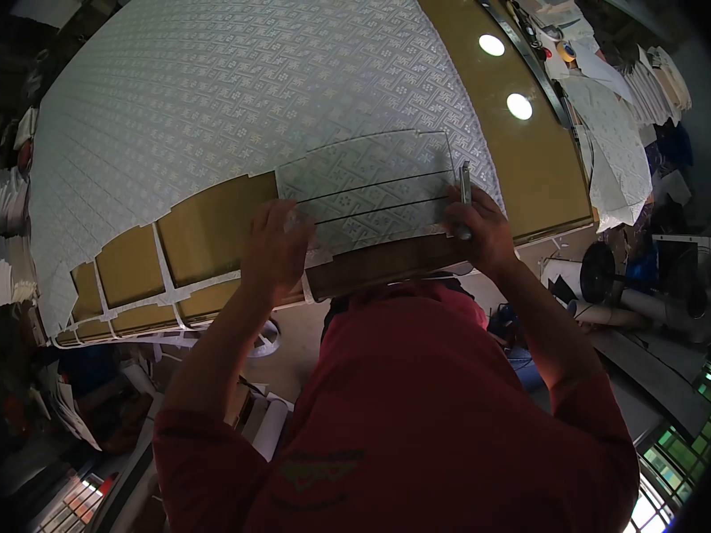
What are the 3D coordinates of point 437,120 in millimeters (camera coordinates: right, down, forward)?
(135, -235, 381)

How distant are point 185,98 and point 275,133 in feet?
0.786

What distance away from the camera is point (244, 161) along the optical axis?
405mm

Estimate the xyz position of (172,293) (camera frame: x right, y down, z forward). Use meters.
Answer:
(-0.355, 0.055, 0.443)

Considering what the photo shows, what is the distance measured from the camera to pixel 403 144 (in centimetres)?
39.0

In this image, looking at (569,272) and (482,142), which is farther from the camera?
(569,272)

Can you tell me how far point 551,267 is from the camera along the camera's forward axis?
1.260 metres

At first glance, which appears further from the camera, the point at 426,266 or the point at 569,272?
the point at 569,272

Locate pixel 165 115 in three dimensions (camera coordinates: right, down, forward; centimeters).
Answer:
(-39.0, -31.2, 39.6)

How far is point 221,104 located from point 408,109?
1.101 ft

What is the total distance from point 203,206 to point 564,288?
5.785 ft

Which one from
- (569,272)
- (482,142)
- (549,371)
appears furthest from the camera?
(569,272)

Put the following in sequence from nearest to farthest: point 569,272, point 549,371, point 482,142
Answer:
1. point 549,371
2. point 482,142
3. point 569,272

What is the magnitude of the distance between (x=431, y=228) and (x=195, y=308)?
0.443 meters

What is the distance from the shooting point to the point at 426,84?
37.1 cm

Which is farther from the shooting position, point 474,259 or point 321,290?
point 321,290

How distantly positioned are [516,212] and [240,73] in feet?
1.857

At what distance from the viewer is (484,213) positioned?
33.8 centimetres

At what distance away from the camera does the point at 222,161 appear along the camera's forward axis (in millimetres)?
403

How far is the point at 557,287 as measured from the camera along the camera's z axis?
4.175 ft

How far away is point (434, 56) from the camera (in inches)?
14.17

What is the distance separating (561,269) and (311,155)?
155.2 cm

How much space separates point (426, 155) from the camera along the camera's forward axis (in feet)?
1.277
